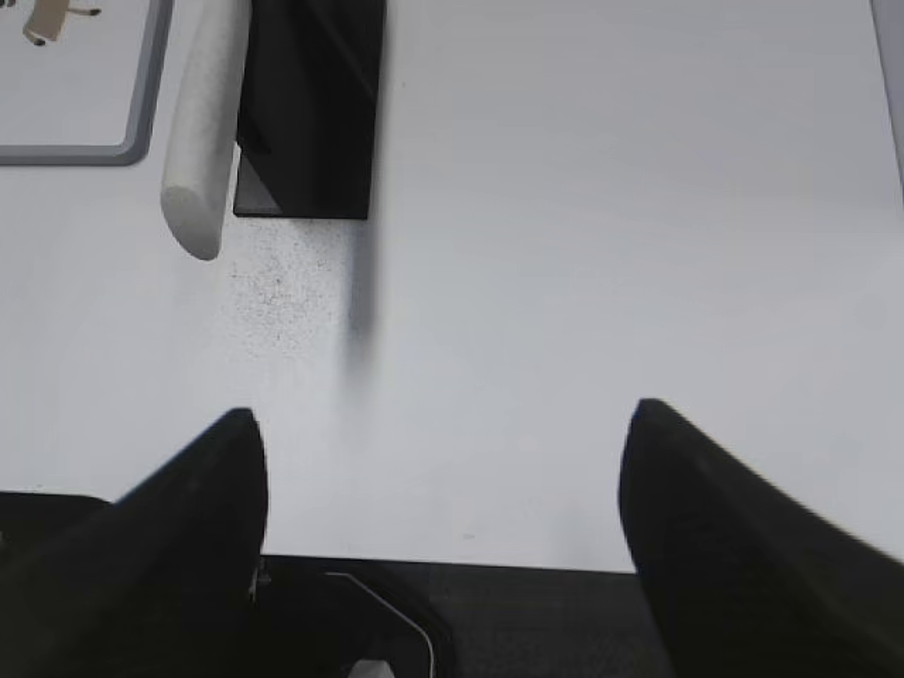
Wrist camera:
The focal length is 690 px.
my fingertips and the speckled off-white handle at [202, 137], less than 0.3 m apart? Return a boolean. True
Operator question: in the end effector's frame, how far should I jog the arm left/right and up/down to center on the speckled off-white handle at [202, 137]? Left by 0.084 m and up by 0.027 m
